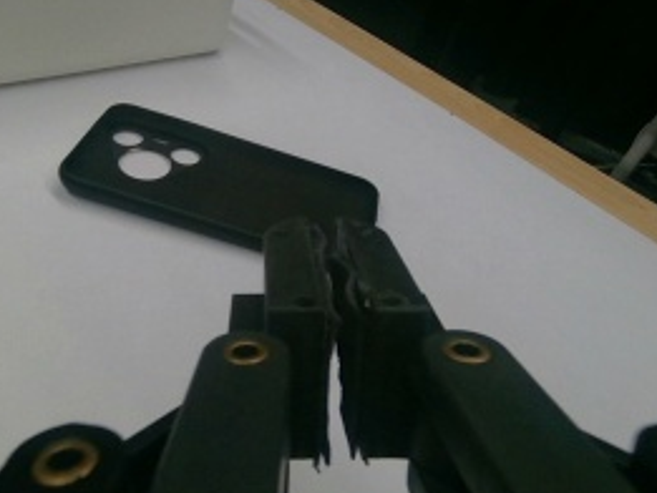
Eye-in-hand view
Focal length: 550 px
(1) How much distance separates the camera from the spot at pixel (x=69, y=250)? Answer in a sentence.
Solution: In camera coordinates, the spot at pixel (x=69, y=250) has a depth of 9.5in.
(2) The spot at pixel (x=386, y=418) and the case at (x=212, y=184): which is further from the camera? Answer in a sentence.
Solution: Of the spot at pixel (x=386, y=418) and the case at (x=212, y=184), the more remote from the camera is the case at (x=212, y=184).
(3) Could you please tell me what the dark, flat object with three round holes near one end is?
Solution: A phone case.
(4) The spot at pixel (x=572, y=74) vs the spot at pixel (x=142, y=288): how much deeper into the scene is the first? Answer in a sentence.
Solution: The range offset of the spot at pixel (x=572, y=74) beyond the spot at pixel (x=142, y=288) is 65.2in.
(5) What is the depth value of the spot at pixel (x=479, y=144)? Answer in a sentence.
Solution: The spot at pixel (x=479, y=144) has a depth from the camera of 16.4in.
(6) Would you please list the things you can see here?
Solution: I can see a dark phone case, a white table with a wood-coloured edge, part of a pale object at the back, and the black jaws of a gripper.
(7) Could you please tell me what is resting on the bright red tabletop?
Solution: The tabletop is actually white; a dark phone case is on it.
